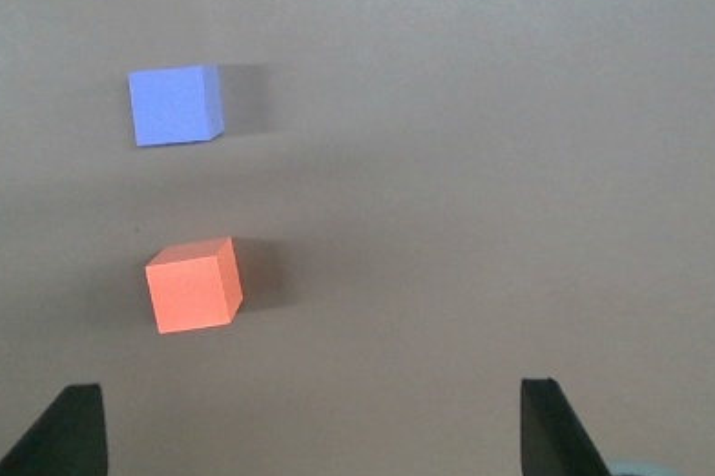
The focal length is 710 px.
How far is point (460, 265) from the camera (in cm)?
64.7
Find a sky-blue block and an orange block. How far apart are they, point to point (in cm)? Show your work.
Sky-blue block: at (176, 101), depth ≈ 57.1 cm
Orange block: at (196, 287), depth ≈ 59.3 cm
Difference in the image plane ≈ 15.6 cm
Depth difference = 59.3 − 57.1 = 2.2 cm
Straight-line distance = √(difference in the image plane² + depth difference²) = √(15.6² + 2.2²) = 15.8 cm
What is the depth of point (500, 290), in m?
0.649
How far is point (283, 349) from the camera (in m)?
0.663
